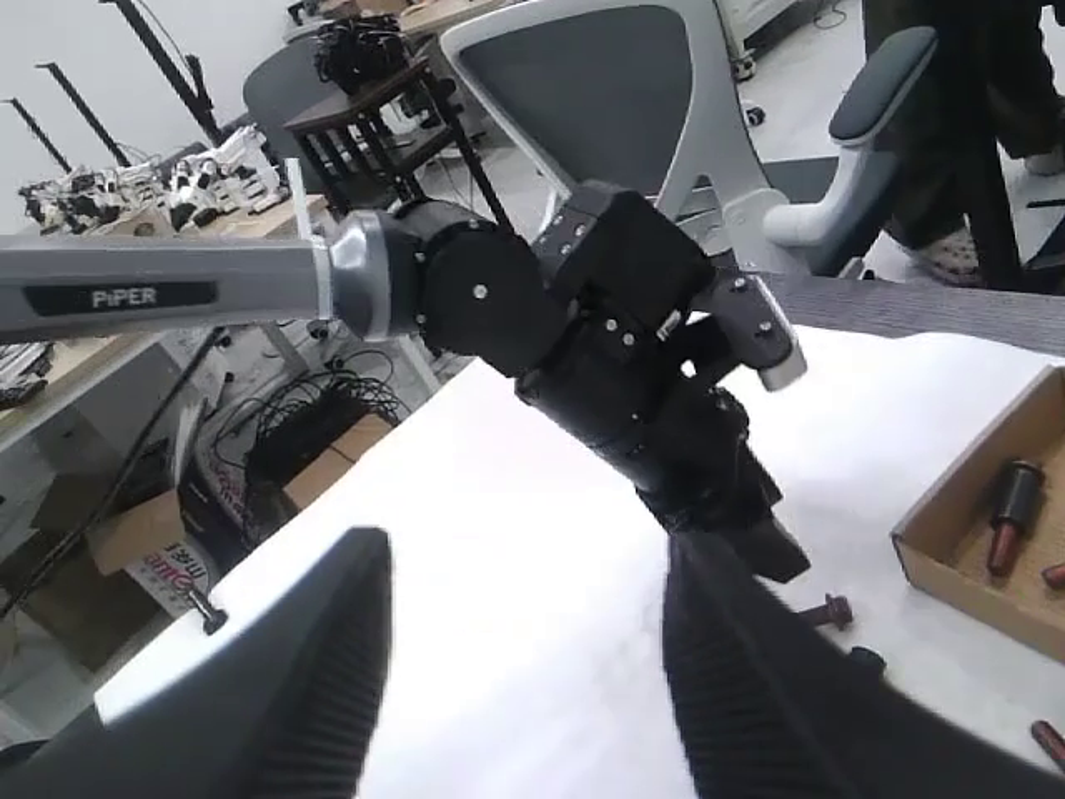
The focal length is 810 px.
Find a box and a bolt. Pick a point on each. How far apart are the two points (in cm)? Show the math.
Box: at (944, 536), depth ≈ 45.1 cm
Bolt: at (837, 615), depth ≈ 44.6 cm
Gap across the image ≈ 7.3 cm
Depth gap = 45.1 - 44.6 = 0.5 cm
Distance = √(gap across the image² + depth gap²) = √(7.3² + 0.5²) = 7.3 cm
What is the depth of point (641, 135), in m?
1.207
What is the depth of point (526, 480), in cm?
68.2
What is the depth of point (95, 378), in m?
1.662
